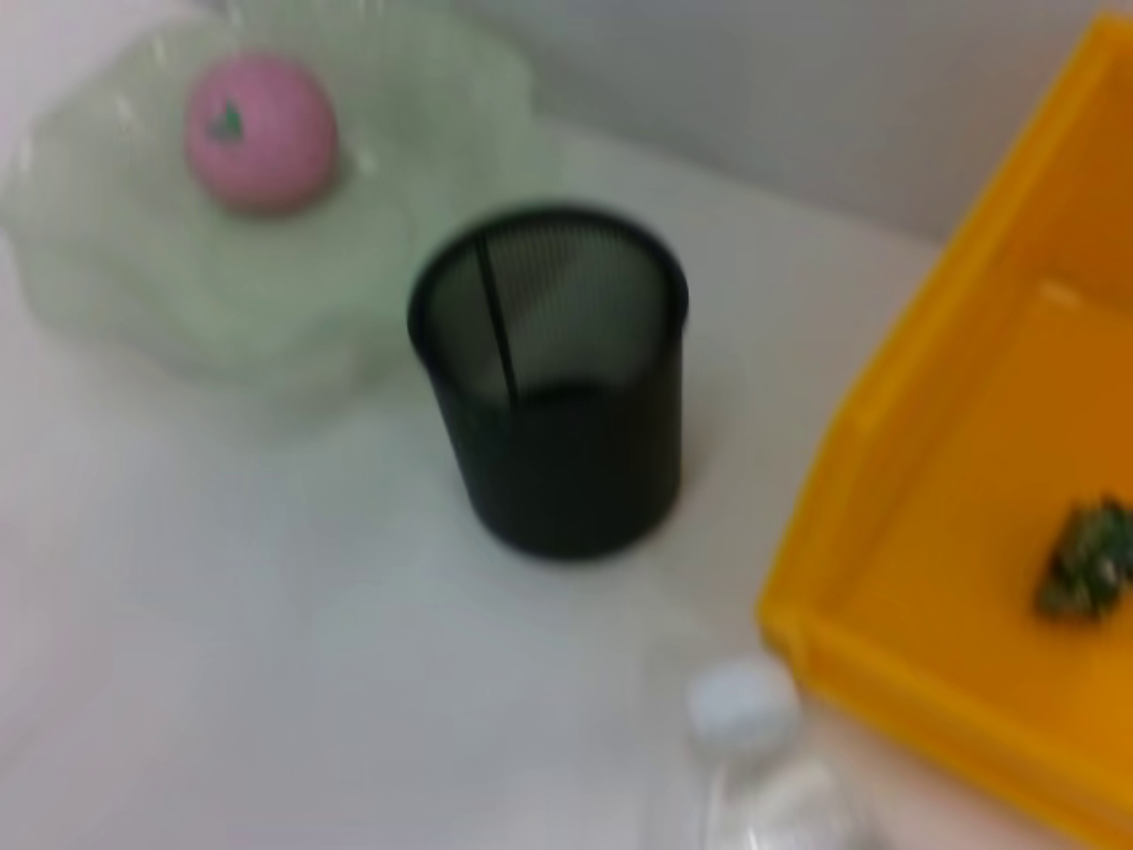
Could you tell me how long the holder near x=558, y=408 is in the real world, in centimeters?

Maybe 11.9 cm.

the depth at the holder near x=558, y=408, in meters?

The holder near x=558, y=408 sits about 0.300 m away.

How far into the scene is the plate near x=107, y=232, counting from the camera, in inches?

I'd estimate 16.7 in.

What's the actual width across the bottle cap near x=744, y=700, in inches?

I'd put it at 1.4 in.

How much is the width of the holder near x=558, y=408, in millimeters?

Around 77 mm across.

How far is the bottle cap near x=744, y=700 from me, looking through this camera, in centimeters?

About 34.1 cm from the camera.

